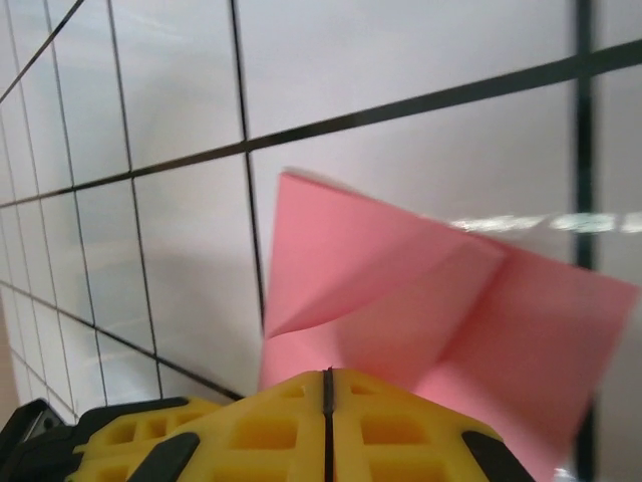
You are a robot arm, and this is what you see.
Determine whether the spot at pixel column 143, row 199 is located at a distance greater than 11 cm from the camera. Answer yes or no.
yes
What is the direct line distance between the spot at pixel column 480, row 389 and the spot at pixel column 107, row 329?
25.4 cm or so.
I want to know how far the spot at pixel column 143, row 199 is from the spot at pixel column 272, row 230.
roughly 9.9 cm
